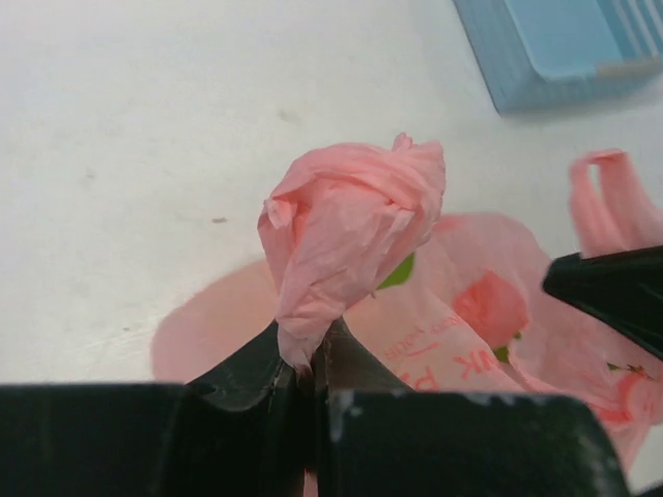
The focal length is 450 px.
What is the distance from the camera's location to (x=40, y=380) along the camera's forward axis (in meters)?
0.358

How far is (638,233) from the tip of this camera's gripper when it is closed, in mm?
128

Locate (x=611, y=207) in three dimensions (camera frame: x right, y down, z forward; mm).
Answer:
(108, -16, 172)

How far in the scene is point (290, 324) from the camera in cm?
9.4

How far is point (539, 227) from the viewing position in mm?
465

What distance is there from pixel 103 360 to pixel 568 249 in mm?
456

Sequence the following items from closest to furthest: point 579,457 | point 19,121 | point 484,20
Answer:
1. point 579,457
2. point 19,121
3. point 484,20

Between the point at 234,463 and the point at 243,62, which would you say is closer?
the point at 234,463

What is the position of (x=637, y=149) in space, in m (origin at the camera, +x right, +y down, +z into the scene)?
(0.352, -0.114, 0.512)

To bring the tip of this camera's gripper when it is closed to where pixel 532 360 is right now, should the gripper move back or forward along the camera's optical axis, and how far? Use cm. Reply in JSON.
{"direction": "forward", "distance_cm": 12.6}

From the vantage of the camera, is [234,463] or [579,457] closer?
[579,457]

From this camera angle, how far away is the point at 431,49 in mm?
506

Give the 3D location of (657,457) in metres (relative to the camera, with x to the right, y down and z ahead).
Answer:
(0.309, 0.198, 0.418)

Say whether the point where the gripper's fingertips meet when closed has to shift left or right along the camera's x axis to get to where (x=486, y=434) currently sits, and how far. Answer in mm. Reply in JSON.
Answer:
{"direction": "right", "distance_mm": 16}

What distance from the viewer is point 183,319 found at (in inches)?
15.22

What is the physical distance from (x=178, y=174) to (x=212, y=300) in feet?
0.411

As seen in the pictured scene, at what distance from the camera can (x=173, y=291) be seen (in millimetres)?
393

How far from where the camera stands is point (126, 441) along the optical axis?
0.100 ft

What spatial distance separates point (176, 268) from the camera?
1.307ft

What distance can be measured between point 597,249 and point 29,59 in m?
0.504

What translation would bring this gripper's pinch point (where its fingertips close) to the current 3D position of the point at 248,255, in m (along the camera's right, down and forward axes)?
(-0.071, -0.013, 0.262)

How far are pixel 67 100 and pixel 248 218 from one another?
20.7 centimetres

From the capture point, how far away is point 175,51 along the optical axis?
1.494 ft

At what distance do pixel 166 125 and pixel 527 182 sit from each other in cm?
37.5

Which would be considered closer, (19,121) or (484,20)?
(19,121)

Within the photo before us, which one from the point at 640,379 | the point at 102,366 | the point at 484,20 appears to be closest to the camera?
the point at 640,379

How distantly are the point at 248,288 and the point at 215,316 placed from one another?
0.121ft
